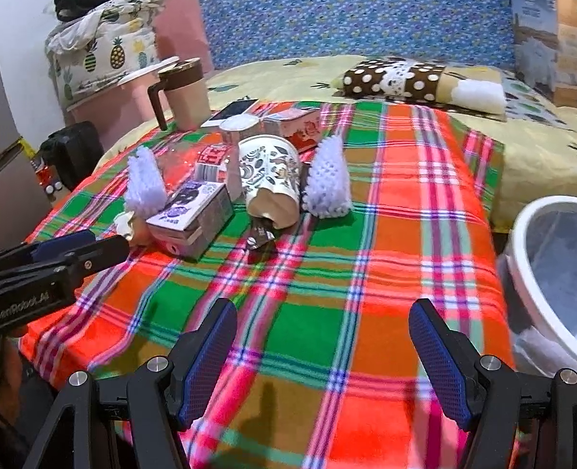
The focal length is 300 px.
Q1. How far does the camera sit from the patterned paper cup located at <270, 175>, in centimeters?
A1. 24.9 centimeters

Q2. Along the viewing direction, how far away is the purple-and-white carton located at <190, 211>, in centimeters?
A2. 24.9 centimeters

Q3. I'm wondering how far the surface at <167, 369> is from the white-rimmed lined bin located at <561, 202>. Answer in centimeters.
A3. 38.4 centimeters

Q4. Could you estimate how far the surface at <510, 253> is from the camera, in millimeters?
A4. 206 millimeters

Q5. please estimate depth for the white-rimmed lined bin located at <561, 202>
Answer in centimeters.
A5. 22.9 centimeters

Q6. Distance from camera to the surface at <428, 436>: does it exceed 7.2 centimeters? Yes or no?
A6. yes

